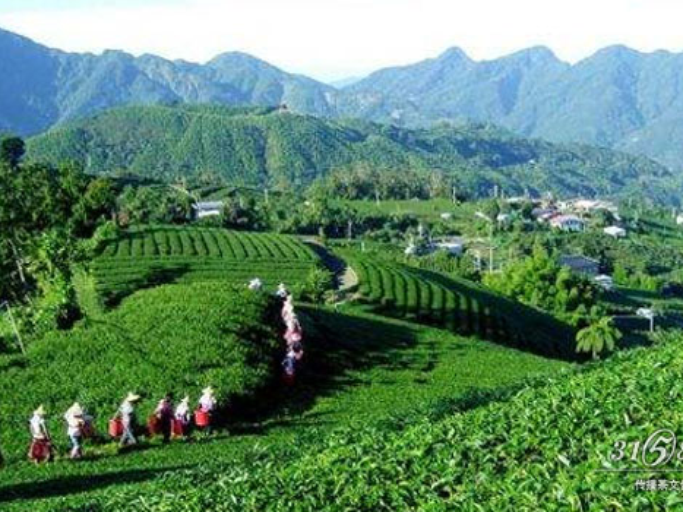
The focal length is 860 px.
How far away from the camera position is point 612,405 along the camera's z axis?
42.1 feet

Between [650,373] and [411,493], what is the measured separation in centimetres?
671

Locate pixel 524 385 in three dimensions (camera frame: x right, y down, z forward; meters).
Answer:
(4.43, 3.14, 20.62)

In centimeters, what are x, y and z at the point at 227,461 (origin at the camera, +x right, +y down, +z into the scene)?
(-241, 434, 1823)

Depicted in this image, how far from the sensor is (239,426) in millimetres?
28738

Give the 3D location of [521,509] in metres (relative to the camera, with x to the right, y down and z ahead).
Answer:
(1.90, 2.68, 8.98)

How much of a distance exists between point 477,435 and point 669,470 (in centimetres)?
384

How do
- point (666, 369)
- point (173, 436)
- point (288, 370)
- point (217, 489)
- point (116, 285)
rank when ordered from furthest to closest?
point (116, 285)
point (288, 370)
point (173, 436)
point (666, 369)
point (217, 489)

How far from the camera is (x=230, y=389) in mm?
30544

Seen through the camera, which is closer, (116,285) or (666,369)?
(666,369)

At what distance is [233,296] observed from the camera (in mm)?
38497

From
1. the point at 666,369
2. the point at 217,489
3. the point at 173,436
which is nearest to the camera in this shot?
the point at 217,489

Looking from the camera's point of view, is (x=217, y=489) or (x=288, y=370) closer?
(x=217, y=489)

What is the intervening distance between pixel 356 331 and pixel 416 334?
346 cm

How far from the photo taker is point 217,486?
13031mm

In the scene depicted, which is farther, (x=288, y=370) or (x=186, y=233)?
(x=186, y=233)

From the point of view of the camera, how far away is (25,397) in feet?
97.8

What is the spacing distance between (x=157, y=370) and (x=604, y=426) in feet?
73.7

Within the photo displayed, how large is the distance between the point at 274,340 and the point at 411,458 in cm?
2389

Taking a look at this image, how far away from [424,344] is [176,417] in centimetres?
1674

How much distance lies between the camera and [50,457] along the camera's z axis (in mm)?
25362

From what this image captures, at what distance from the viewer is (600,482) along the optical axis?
892 cm

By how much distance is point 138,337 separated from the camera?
3445 centimetres
